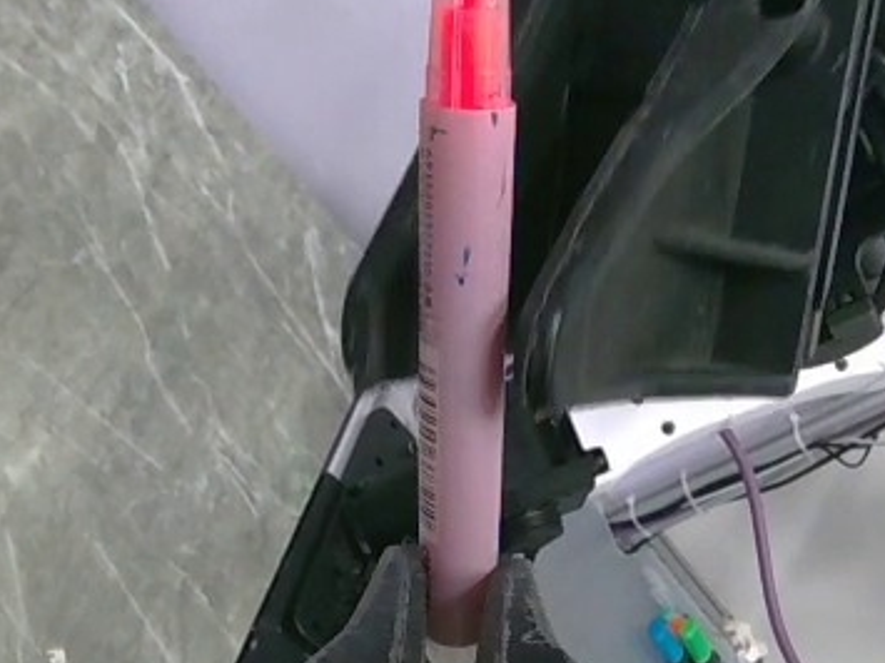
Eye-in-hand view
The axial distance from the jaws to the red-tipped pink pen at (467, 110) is 1.3 cm.
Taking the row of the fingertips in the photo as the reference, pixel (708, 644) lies below it.
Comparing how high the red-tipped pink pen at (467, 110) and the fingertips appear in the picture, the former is higher.
